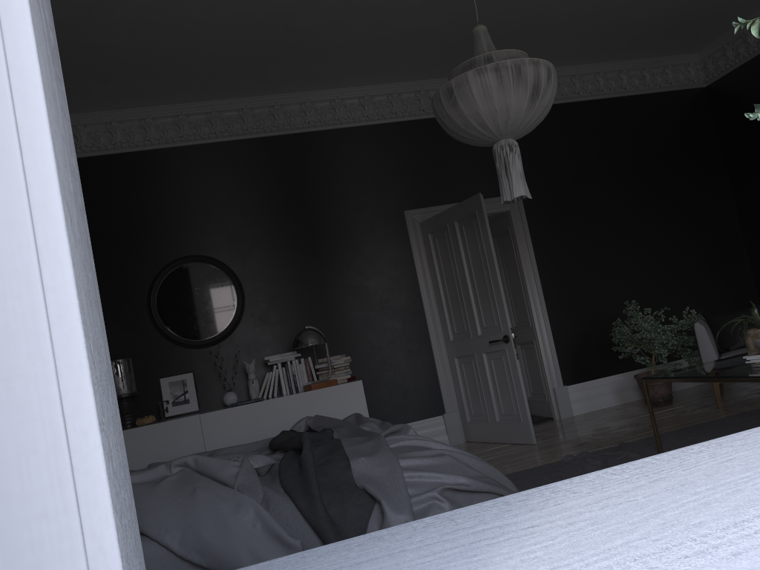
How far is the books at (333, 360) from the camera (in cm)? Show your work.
Endpoints: (315, 362), (350, 358)
Physical size: about 35.4 cm
Size in the image = sqrt((350 - 315)^2 + (362 - 358)^2) = 35 px
Focal length: about 660 px
Depth = focal length * physical size / size in the image = 660 * 35.4 / 35 = 667.5 cm
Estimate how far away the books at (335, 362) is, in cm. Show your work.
Endpoints: (314, 363), (351, 359)
Physical size: about 36.2 cm
Size in the image = sqrt((351 - 314)^2 + (363 - 359)^2) = 37 px
Depth = focal length * physical size / size in the image = 660 * 36.2 / 37 = 645.7 cm
